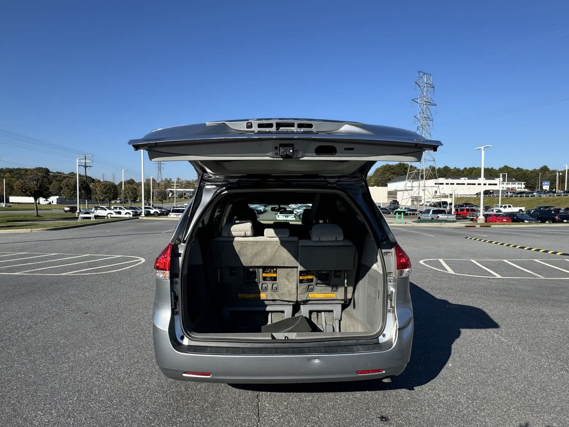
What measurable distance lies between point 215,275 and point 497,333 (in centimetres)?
347

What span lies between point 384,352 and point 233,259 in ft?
5.95

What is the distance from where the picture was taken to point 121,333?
445 cm

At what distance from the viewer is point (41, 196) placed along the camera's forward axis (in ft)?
129

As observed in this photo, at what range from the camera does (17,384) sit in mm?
3200

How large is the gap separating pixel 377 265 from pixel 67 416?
2642mm

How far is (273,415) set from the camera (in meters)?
2.78

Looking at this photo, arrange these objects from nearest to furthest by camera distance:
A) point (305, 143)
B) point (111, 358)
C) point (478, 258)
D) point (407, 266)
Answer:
point (305, 143) → point (407, 266) → point (111, 358) → point (478, 258)

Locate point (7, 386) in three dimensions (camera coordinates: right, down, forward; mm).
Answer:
(-2349, 1465, 3163)

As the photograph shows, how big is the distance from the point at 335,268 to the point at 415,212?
178ft

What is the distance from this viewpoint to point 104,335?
172 inches

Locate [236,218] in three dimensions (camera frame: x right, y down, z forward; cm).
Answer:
(-65, 7, 505)

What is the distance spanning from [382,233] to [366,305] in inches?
31.4

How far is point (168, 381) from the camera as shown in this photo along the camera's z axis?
3292 mm

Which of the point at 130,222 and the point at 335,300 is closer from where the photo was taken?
the point at 335,300

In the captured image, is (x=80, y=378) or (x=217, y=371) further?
(x=80, y=378)

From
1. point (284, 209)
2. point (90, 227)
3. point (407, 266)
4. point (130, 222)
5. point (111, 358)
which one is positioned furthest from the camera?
point (130, 222)

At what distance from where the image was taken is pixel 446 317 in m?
5.14

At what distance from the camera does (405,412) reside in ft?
9.27

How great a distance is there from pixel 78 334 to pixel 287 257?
8.84 feet

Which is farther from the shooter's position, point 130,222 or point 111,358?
point 130,222

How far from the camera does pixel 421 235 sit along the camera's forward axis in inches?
769

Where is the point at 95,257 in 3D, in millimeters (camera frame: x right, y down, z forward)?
(-5436, 1256, 10714)
